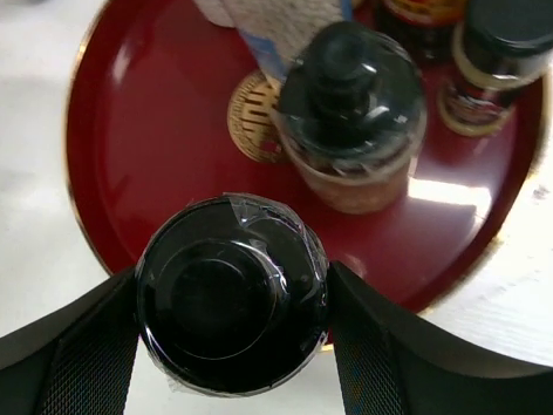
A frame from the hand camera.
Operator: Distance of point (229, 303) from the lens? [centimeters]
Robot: Somewhere near 12.0 centimeters.
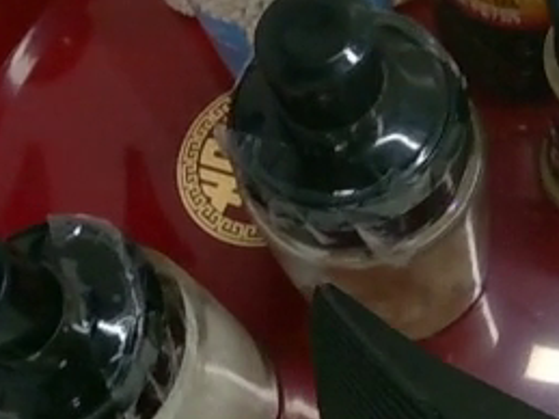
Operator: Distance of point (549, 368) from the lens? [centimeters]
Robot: Somewhere near 27.7 centimeters.
